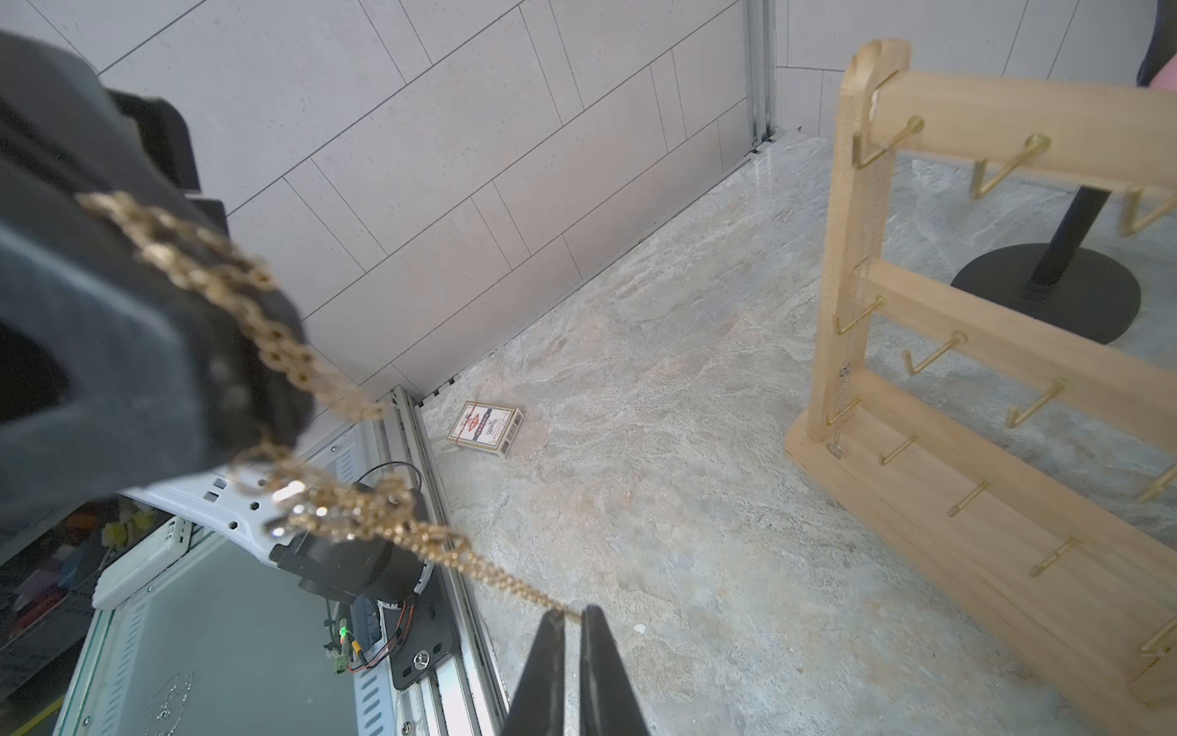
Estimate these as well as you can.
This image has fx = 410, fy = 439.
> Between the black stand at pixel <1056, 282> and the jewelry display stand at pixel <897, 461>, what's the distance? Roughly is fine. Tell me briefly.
Roughly 25 cm.
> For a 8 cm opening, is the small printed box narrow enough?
Yes.
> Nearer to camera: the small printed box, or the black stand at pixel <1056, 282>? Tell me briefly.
The black stand sits closer.
